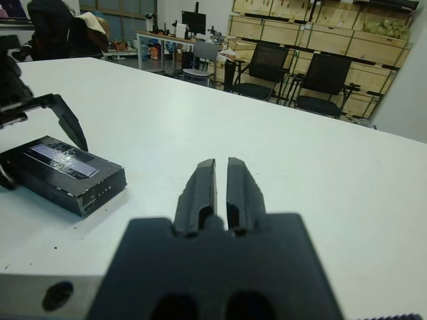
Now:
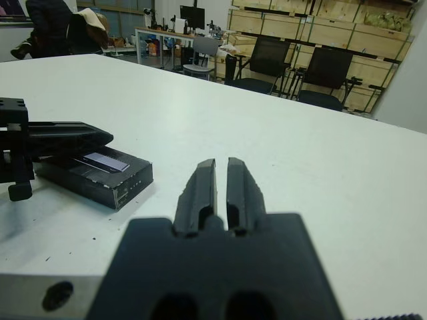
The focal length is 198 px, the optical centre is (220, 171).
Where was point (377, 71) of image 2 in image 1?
[376, 78]
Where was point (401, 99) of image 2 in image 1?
[399, 105]
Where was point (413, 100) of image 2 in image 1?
[412, 107]
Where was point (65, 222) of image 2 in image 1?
[28, 229]
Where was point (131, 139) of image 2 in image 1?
[111, 143]
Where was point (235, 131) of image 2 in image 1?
[221, 137]
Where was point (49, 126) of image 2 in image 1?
moved
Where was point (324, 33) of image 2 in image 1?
[323, 40]
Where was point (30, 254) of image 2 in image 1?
out of view
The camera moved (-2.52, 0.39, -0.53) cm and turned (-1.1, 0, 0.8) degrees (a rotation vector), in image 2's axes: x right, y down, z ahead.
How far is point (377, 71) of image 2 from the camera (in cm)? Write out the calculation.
Match in image 1: (376, 78)
Lens distortion: small
With the camera's turn undone = (376, 78) rotated by (1.1, 0, -0.8) degrees = (376, 71)
Shift in x = 376 - 377 = -1 px, too small to triangulate
Depth by eye: about 223.1 cm
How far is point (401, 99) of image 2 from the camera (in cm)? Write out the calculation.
Match in image 1: (399, 105)
Lens distortion: small
With the camera's turn undone = (399, 105) rotated by (1.1, 0, -0.8) degrees = (399, 98)
Shift in x = 399 - 401 = -2 px, too small to triangulate
Depth by eye: about 199.6 cm
